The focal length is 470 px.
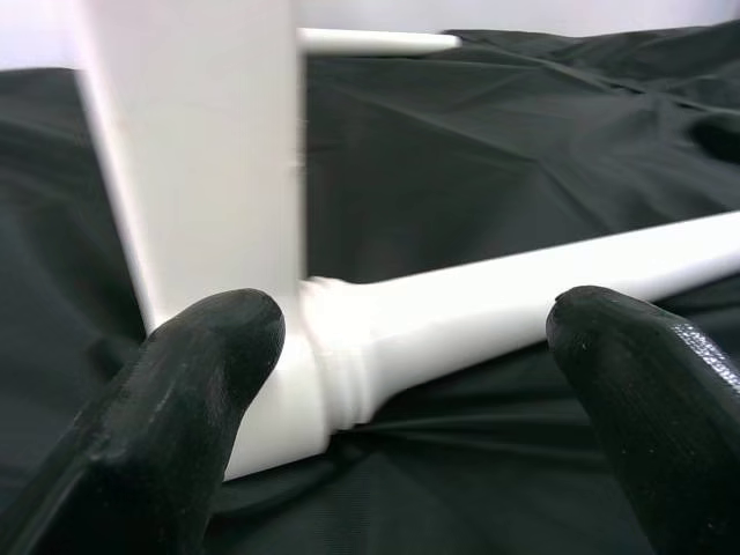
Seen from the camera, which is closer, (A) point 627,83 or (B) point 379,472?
(B) point 379,472

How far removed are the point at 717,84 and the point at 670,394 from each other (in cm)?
65.9

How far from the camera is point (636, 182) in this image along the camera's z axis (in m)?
0.351

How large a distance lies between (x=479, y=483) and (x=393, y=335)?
0.053 meters

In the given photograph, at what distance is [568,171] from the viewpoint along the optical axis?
13.90 inches

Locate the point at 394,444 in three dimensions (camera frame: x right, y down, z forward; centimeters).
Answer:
(0.7, 5.5, 15.5)

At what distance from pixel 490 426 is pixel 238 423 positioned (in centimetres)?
10.3

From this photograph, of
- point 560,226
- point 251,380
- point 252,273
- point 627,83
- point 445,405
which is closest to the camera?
point 251,380

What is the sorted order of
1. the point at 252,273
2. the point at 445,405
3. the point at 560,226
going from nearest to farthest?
the point at 252,273, the point at 445,405, the point at 560,226

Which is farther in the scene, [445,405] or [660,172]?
[660,172]

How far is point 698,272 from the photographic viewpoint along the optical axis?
0.227 metres

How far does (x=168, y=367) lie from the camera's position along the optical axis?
0.209 ft

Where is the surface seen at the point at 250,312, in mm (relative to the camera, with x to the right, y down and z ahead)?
(-23, 7, 87)

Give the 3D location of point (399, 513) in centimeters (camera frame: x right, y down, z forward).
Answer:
(0.7, 6.9, 13.7)

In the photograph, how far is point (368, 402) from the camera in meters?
0.148

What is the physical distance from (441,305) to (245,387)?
0.089m

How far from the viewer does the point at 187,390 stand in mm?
62

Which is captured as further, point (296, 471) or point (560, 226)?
point (560, 226)

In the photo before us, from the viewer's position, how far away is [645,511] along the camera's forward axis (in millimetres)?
70

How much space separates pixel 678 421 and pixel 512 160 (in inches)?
12.85

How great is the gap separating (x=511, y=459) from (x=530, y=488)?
1.0cm

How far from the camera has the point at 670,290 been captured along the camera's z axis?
8.73 inches

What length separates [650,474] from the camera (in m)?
0.068
